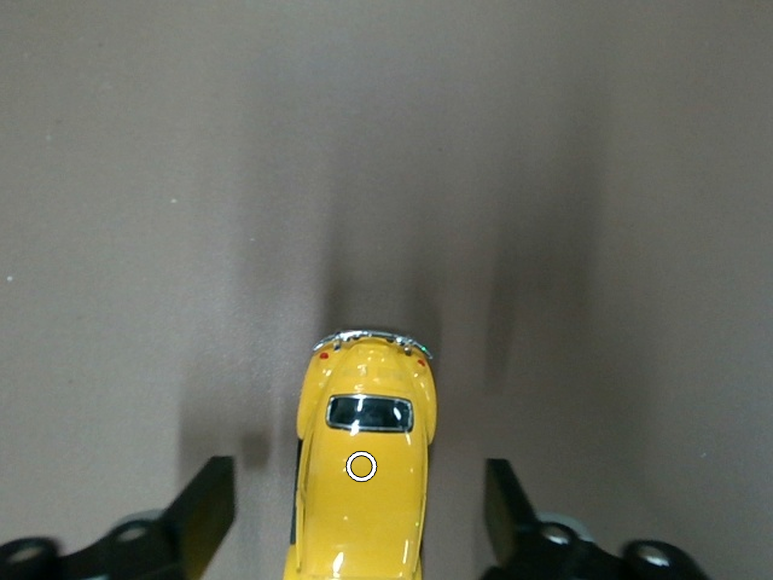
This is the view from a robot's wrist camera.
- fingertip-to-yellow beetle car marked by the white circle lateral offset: 0.002 meters to the right.
